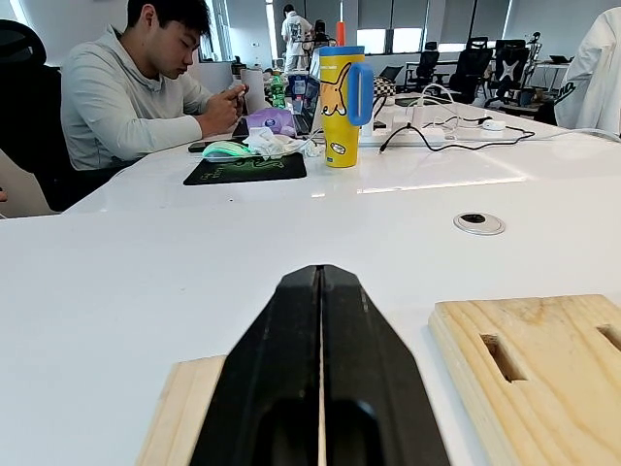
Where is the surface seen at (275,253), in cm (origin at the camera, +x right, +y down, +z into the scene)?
(-4.9, -0.1, 34.4)

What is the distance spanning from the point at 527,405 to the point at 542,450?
0.077ft

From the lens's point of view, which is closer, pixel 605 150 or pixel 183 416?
pixel 183 416

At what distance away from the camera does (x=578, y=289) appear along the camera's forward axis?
0.271 metres

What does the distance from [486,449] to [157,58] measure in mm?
1187

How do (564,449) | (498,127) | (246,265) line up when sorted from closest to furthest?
(564,449), (246,265), (498,127)

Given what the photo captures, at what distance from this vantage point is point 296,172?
1.992 feet

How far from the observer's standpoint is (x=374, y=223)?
0.398 metres

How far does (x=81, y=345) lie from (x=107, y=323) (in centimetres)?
2.5

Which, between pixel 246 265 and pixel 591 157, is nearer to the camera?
pixel 246 265

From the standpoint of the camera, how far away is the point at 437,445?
0.046 meters

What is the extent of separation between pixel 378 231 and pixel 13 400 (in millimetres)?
366

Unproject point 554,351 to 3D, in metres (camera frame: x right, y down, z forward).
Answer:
(0.150, 0.062, 0.186)

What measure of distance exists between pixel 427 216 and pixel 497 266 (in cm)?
12.5

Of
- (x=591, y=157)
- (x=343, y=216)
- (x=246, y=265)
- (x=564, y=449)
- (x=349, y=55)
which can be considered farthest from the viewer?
(x=591, y=157)

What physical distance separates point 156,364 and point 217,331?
4.8 centimetres

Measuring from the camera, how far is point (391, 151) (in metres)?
0.718

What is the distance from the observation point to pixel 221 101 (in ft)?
3.076

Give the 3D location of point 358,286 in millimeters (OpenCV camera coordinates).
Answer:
(11, 9, 80)

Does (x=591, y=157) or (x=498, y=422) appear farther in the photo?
(x=591, y=157)

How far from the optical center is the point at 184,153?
30.56 inches

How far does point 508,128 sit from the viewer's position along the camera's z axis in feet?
2.823

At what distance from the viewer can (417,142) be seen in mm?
741
